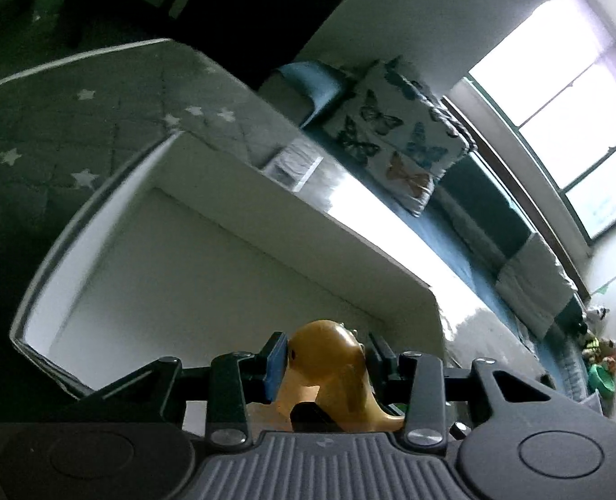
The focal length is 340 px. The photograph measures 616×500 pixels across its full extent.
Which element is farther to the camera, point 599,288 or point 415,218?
point 599,288

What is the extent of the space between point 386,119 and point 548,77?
1673 mm

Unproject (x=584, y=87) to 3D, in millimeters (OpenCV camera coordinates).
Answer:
(2118, -1299, 1713)

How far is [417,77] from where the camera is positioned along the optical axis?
1467 mm

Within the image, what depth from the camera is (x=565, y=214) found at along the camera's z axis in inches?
87.03

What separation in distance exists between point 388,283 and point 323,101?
1.03 m

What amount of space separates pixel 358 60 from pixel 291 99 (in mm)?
818

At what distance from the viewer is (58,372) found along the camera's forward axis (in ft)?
0.32

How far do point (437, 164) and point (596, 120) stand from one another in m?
1.84

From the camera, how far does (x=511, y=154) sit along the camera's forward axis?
215.3 centimetres

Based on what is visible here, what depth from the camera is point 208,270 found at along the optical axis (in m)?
0.25

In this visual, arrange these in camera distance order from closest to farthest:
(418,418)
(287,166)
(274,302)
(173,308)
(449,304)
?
(418,418) → (173,308) → (274,302) → (287,166) → (449,304)

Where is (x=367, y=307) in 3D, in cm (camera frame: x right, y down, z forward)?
(6.1, 5.9, 33.5)

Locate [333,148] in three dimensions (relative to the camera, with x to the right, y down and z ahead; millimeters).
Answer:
(104, -425, 1359)

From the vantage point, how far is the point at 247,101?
468 millimetres

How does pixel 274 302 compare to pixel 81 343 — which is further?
pixel 274 302

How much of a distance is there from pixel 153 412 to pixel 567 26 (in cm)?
297.6

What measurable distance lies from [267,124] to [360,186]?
0.17 meters

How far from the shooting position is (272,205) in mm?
264

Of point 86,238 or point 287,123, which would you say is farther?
point 287,123

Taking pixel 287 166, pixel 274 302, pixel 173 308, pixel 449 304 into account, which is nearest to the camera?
pixel 173 308

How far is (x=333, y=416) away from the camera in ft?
0.42

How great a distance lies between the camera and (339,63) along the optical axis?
1.53m
